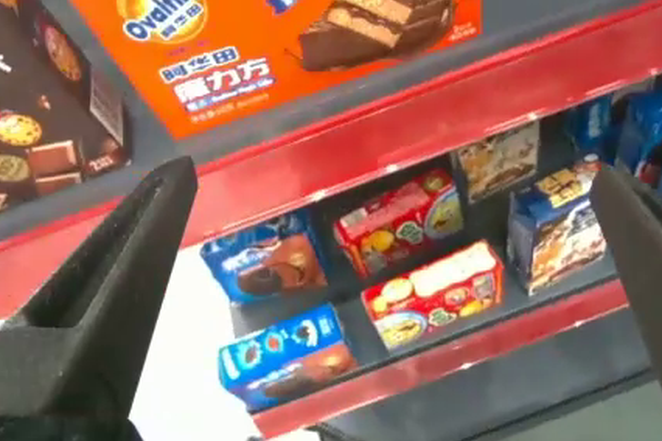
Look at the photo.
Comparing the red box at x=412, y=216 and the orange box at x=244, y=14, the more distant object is the red box.
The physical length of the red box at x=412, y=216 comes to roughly 15.1 centimeters.
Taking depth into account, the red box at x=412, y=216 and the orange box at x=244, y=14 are 41.3 centimeters apart.
